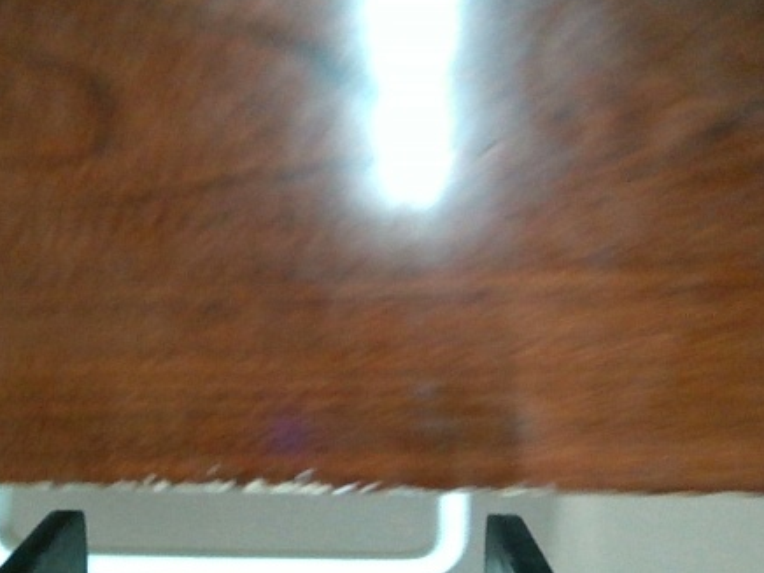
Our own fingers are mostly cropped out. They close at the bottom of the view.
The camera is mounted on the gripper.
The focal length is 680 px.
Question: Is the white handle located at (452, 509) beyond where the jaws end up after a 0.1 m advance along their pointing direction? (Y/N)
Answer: N

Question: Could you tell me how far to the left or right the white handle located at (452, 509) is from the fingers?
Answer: 5.3 cm to the right

